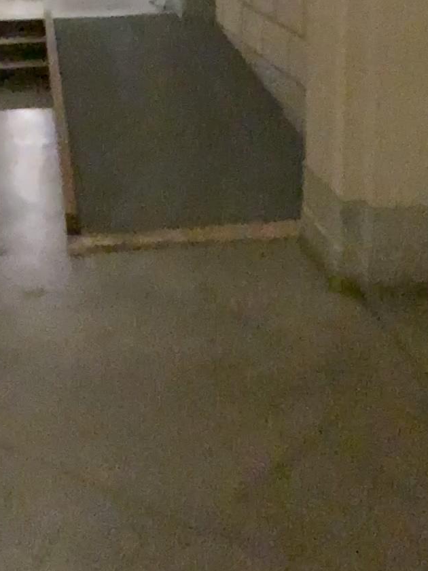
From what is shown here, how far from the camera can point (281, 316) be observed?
3719mm

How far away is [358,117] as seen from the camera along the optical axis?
375 centimetres

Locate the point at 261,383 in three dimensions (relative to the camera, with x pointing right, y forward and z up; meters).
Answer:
(0.14, 3.26, -0.28)

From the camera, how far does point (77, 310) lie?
3763 millimetres

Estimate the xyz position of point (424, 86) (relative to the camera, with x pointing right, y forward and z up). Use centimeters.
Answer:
(71, 361, 67)

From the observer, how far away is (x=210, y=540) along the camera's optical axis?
254 cm

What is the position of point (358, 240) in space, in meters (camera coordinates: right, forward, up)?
(0.52, 3.92, 0.17)

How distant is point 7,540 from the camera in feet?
8.28

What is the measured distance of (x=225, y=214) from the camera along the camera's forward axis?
4.72m

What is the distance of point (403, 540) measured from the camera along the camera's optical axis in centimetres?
254

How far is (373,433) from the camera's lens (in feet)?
9.78

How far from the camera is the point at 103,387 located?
3224mm
